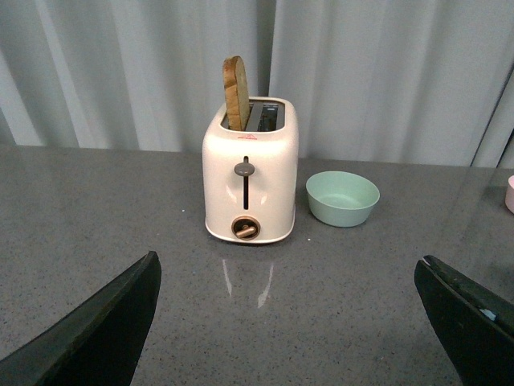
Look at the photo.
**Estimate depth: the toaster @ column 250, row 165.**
Roughly 0.383m.

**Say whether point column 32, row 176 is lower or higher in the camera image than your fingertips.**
In the camera image, point column 32, row 176 appears higher than the fingertips.

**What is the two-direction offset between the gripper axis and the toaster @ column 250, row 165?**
Move 0.015m to the left and 0.089m down.

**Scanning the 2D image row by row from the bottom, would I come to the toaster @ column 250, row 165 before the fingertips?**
No.

